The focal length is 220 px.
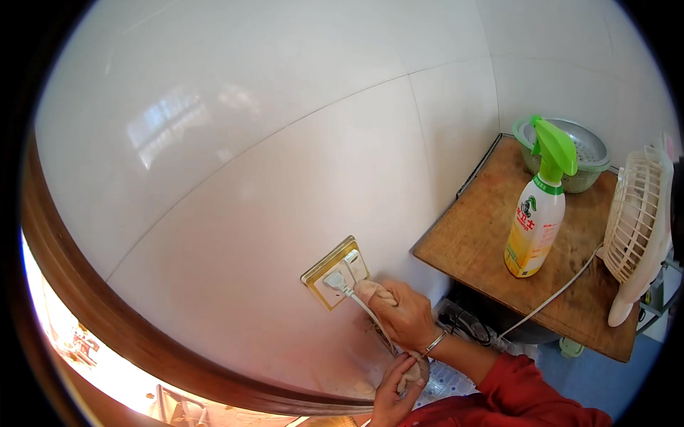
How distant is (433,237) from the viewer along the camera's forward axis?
1.290 ft

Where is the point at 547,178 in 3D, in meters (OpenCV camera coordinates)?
(0.224, -0.041, 0.180)

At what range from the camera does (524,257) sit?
24.1 centimetres

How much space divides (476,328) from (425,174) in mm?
517

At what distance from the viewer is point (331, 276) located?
25.7cm

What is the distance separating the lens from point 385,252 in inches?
14.09

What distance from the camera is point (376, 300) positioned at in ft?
0.965

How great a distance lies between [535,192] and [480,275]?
0.535ft

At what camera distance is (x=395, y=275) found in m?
0.382

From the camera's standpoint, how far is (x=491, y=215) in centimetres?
39.0

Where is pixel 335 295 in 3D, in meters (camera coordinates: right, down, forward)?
(-0.027, 0.109, 0.275)

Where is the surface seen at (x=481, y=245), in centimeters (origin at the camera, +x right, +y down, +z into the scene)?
(22.7, 5.9, 34.5)

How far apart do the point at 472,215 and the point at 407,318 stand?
10.02 inches

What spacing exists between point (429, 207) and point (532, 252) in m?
0.213

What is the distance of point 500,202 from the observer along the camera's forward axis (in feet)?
1.341

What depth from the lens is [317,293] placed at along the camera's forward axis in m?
0.258
